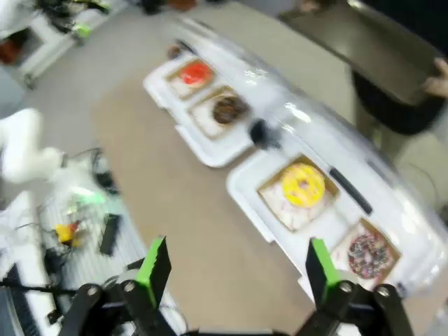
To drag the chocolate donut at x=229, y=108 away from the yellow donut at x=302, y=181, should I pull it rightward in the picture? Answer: No.
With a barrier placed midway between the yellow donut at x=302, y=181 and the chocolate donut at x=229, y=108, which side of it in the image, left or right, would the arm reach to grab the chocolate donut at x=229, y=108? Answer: Left.
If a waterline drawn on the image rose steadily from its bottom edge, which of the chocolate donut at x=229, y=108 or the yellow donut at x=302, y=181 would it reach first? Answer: The yellow donut.
